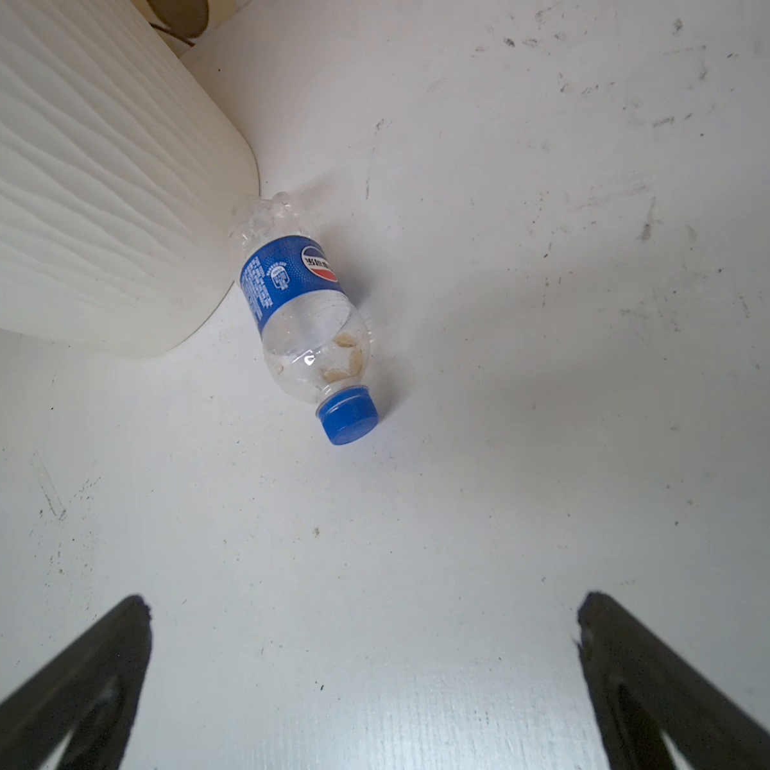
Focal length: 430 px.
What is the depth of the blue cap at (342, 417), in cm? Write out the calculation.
Physical size ~ 2.9 cm
Endpoints: (323, 427), (373, 403)
Size in pixels = sqrt((373 - 323)**2 + (427 - 403)**2) = 55 px
Distance = focal length * physical size / size in pixels = 430 * 2.9 / 55 = 22.7 cm
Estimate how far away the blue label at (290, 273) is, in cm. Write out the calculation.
Physical size ~ 5.1 cm
Endpoints: (246, 296), (324, 257)
Size in pixels = sqrt((324 - 246)**2 + (296 - 257)**2) = 87 px
Distance = focal length * physical size / size in pixels = 430 * 5.1 / 87 = 25.2 cm
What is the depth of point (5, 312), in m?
0.260
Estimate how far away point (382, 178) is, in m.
0.299
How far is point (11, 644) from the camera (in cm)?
36.9
